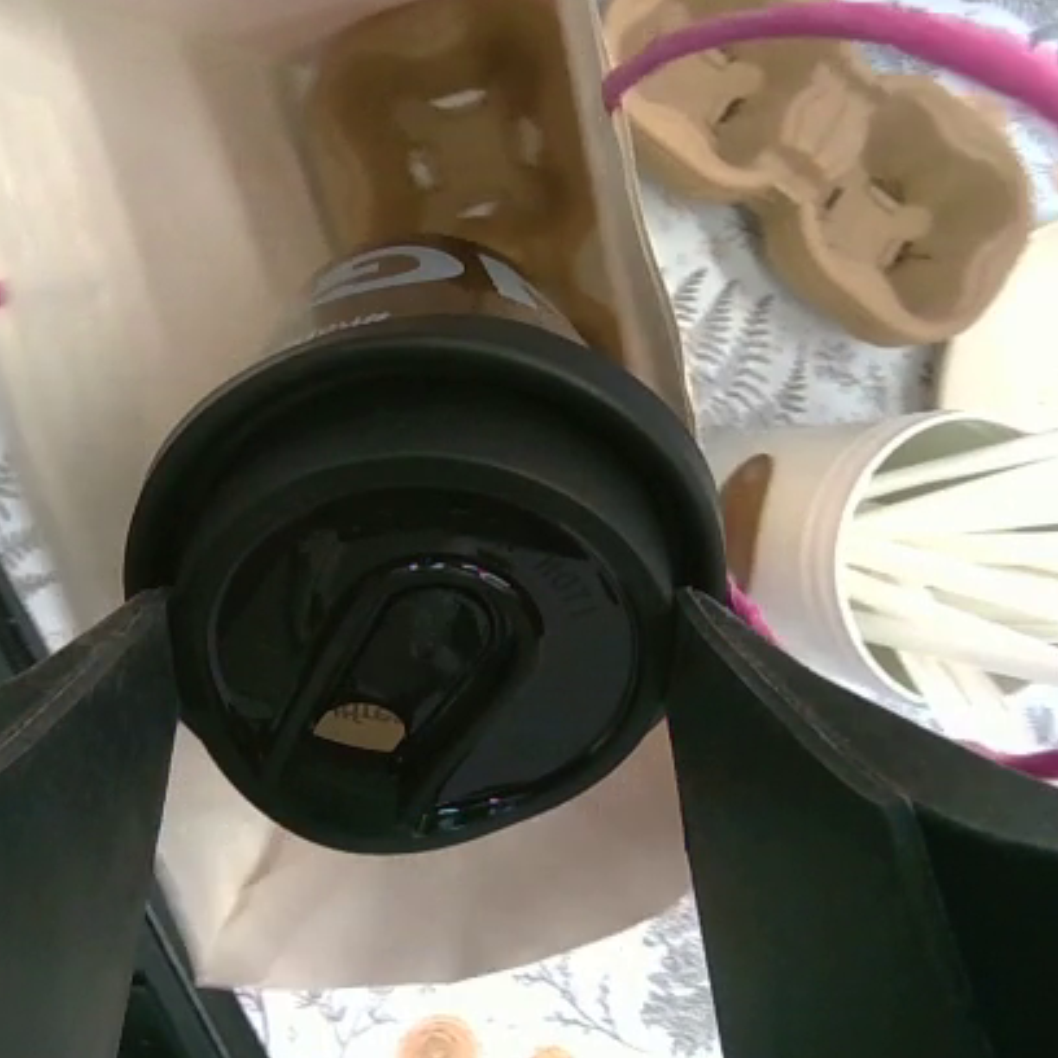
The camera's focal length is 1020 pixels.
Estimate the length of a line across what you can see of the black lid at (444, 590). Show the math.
Real span ≈ 7.6 cm
Endpoints: (332, 335), (541, 810)
Span in pixels = √((541 - 332)² + (810 - 335)²) = 519 px
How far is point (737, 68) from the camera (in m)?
0.463
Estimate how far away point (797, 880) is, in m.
0.087
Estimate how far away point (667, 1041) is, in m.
0.491
